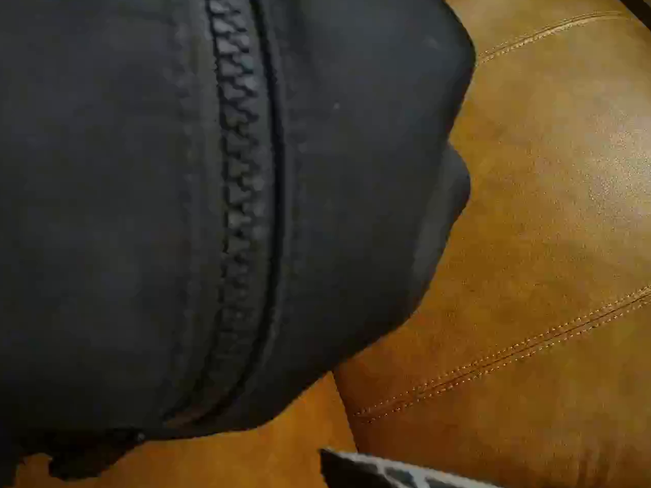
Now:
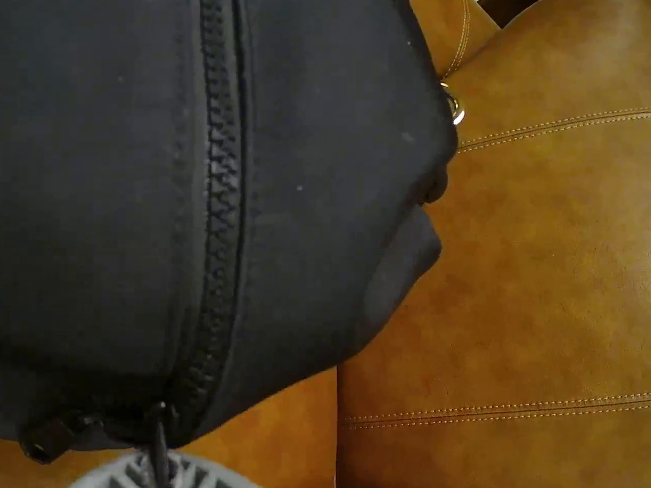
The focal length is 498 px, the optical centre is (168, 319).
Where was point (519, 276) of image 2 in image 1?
[485, 212]
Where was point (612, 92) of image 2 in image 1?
[512, 22]
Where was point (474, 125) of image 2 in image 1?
hidden
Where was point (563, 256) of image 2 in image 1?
[521, 180]
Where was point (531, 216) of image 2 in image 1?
[476, 152]
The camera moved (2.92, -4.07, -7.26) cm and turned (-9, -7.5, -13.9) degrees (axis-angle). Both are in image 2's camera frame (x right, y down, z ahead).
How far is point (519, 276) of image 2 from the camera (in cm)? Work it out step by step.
Same point in image 1: (485, 212)
Lens distortion: too large to triangulate
Estimated depth ≈ 44.6 cm
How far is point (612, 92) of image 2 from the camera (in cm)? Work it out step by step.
Same point in image 1: (512, 22)
Lens distortion: too large to triangulate
Estimated depth ≈ 43.2 cm
